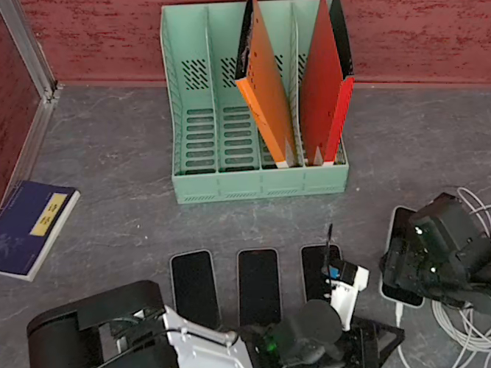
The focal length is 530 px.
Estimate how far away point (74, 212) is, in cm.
101.6
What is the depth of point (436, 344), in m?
0.87
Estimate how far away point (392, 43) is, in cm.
118.2
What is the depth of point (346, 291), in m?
0.76
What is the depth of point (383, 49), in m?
1.20
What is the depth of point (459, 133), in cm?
115.4
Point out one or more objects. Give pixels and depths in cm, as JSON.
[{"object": "orange folder", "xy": [260, 85], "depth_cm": 85.8}, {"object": "green plastic file organizer", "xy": [221, 151], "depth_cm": 111.2}]
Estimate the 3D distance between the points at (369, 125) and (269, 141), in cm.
32.4
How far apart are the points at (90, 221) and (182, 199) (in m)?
0.18
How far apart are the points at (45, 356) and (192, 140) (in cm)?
68.1
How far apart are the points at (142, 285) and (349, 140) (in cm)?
70.7
